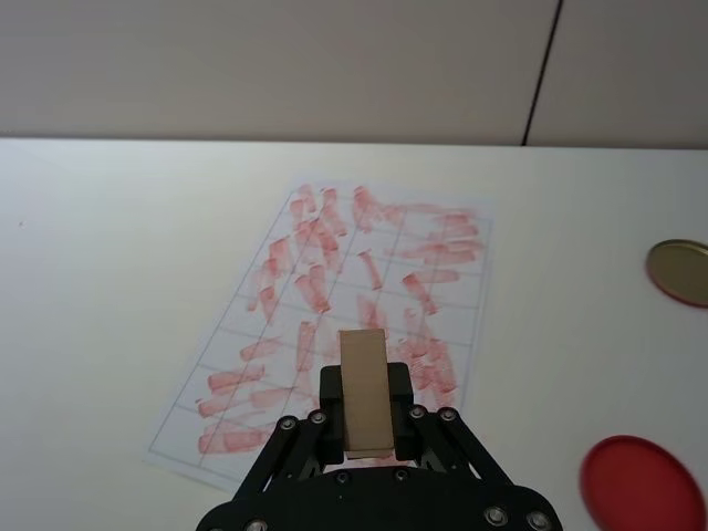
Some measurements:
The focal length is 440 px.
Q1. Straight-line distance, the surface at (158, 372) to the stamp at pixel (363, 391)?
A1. 9.1 in.

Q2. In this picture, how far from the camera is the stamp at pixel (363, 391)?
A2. 5.9 in.

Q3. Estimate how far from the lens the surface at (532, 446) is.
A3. 10.6 in.

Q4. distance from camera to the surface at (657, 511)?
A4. 9.3 in.

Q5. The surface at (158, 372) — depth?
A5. 12.7 in.

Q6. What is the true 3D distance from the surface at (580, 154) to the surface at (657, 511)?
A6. 12.7 in.

